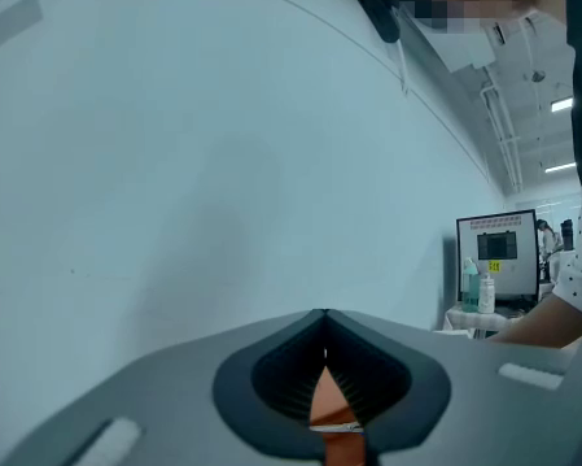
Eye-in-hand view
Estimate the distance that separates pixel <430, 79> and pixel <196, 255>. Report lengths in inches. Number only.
95.2
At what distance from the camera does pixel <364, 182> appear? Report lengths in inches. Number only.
25.9
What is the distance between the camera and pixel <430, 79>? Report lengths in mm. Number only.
1310
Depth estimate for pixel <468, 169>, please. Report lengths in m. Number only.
1.468
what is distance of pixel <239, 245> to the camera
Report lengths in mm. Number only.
453
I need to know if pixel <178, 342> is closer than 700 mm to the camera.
Yes.
